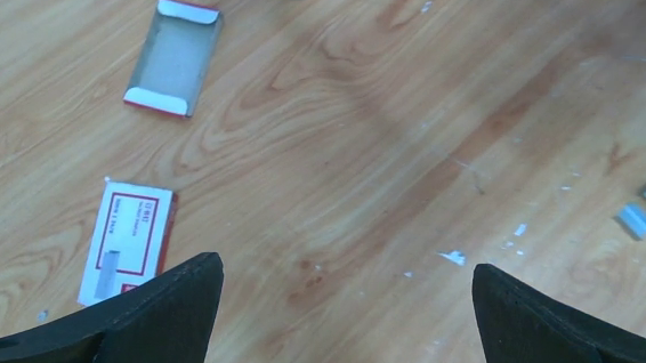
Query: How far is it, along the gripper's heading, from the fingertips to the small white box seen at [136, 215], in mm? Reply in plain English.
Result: Approximately 71mm.
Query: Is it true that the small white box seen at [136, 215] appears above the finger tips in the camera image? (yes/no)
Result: Yes.
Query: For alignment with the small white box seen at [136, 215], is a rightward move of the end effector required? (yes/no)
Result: No
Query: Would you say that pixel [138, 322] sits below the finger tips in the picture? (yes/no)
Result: Yes.
